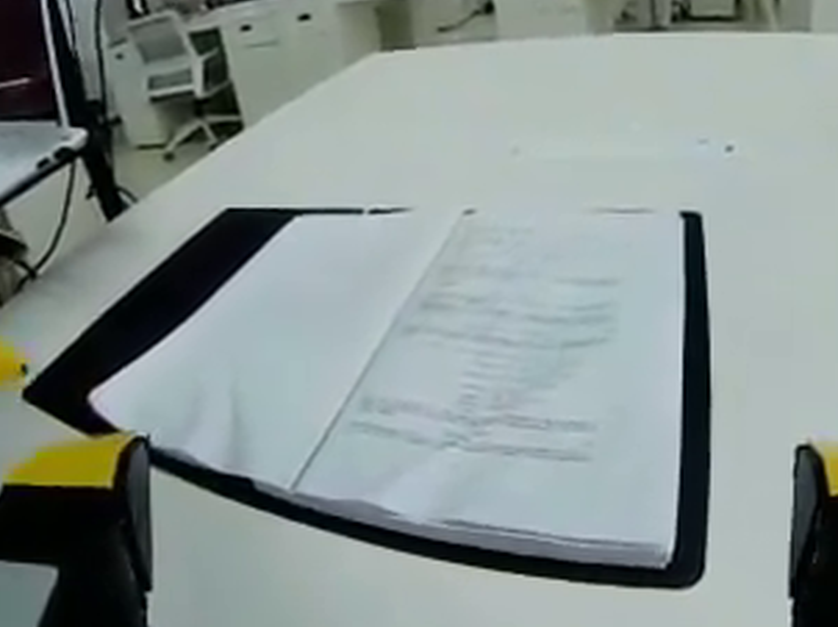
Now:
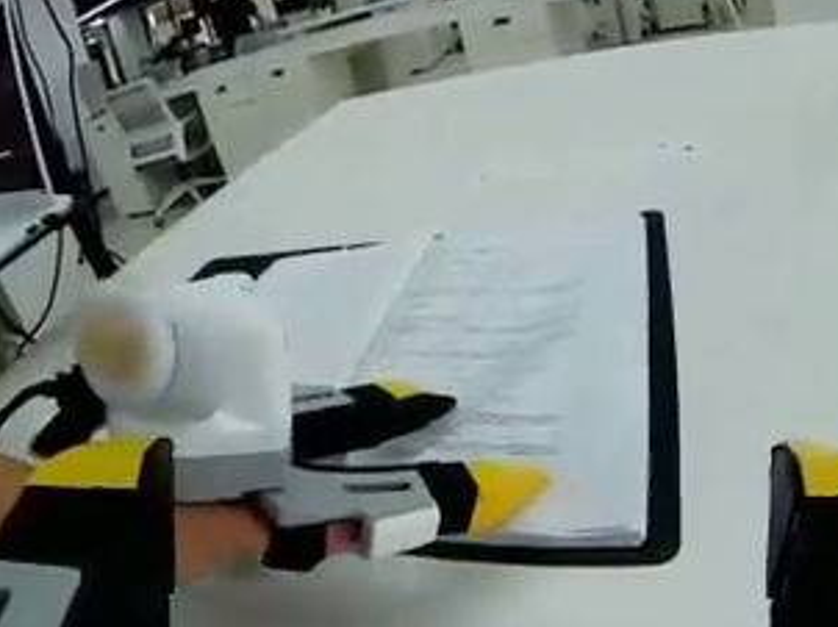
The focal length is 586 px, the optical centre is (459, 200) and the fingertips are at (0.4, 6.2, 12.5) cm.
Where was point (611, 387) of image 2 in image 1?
[644, 394]
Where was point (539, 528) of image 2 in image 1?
[566, 540]
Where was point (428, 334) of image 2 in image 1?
[457, 314]
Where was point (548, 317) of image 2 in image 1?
[581, 313]
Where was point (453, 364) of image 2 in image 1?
[481, 350]
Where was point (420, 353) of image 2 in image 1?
[447, 334]
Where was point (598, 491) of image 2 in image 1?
[627, 502]
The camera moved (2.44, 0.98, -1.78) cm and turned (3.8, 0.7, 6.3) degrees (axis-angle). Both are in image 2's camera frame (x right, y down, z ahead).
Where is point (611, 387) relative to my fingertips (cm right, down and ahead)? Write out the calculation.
Same point in image 1: (644, 394)
Lens distortion: too large to triangulate
Depth by eye: about 29.6 cm
Right of the camera: about 8.2 cm
Down from the camera: about 10.0 cm
From the fingertips = (right, down, depth) - fingertips = (8.2, 10.0, 29.6) - (0.4, 6.2, 12.5) = (7.8, 3.8, 17.1) cm
Between the fingers? no
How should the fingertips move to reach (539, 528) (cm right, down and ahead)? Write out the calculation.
Same point in image 1: (566, 540)
Lens distortion: too large to triangulate
Depth by eye: about 22.6 cm
Right of the camera: about 3.5 cm
Down from the camera: about 14.3 cm
From the fingertips = (right, down, depth) - fingertips = (3.5, 14.3, 22.6) - (0.4, 6.2, 12.5) = (3.1, 8.1, 10.1) cm
Between the fingers? no
